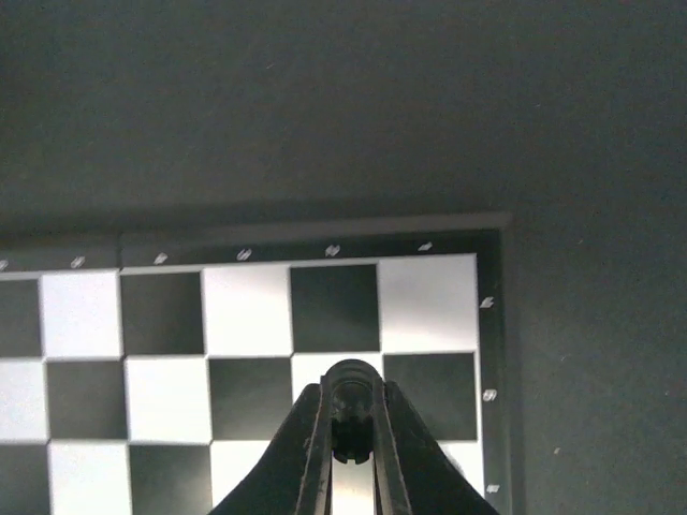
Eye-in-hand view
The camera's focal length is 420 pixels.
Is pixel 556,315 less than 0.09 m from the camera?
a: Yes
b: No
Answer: b
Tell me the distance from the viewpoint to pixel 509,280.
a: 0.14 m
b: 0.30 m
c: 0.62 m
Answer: a
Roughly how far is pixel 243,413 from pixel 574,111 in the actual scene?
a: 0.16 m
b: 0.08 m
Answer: a
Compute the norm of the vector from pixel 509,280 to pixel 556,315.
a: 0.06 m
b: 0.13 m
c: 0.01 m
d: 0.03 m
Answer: d
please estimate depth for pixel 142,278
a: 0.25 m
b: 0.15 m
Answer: b
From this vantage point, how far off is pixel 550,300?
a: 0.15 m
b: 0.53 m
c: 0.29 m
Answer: a
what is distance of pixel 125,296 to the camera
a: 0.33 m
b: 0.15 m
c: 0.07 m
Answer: b
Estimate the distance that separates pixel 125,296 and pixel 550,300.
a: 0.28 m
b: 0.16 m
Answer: b
